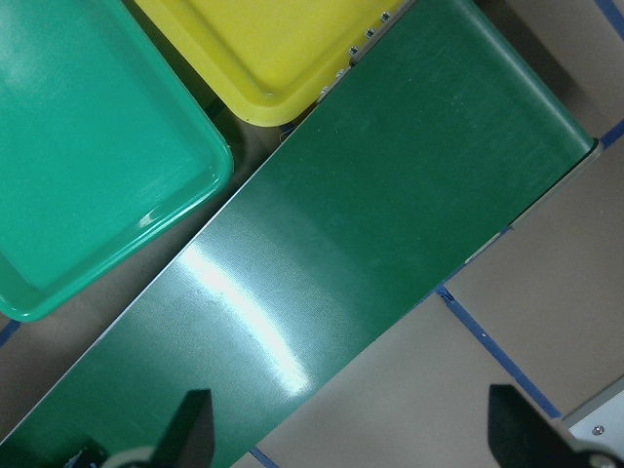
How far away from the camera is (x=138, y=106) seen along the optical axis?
36.4cm

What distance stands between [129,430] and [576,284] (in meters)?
0.396

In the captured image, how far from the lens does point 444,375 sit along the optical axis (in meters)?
0.423

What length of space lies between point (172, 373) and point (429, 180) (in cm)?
24.1

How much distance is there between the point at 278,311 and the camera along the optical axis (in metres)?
0.335

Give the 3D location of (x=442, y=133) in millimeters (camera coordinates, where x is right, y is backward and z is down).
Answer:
(84, -299, -67)

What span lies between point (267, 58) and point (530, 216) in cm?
25.2

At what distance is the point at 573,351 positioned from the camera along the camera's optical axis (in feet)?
1.353

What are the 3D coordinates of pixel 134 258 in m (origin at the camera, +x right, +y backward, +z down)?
(-0.160, -0.403, 0.022)

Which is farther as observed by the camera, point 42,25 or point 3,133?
point 3,133

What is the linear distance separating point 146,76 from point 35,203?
0.489 ft

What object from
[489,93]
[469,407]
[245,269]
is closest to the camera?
[489,93]

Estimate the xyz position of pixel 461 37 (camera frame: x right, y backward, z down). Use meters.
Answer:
(0.093, -0.284, -0.124)

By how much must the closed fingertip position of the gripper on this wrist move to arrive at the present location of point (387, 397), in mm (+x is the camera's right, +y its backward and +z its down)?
(58, -270, 97)

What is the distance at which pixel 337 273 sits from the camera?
0.326m

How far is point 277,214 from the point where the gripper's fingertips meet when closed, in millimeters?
176

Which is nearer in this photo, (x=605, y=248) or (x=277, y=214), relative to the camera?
(x=277, y=214)

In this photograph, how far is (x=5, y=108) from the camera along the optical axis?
1.208ft

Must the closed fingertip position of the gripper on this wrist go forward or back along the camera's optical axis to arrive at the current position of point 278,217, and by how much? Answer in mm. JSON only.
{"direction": "forward", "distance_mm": 158}

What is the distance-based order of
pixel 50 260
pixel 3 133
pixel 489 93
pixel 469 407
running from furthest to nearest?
1. pixel 469 407
2. pixel 50 260
3. pixel 3 133
4. pixel 489 93

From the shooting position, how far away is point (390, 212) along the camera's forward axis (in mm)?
313

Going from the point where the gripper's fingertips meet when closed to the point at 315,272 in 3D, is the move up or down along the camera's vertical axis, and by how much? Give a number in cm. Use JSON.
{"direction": "up", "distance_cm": 3.0}

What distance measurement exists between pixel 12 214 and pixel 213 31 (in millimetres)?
235

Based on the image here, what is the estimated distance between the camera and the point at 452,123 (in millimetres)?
297

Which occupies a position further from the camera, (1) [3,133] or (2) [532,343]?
(2) [532,343]

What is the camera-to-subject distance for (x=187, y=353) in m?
0.347

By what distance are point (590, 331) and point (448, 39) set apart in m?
0.294
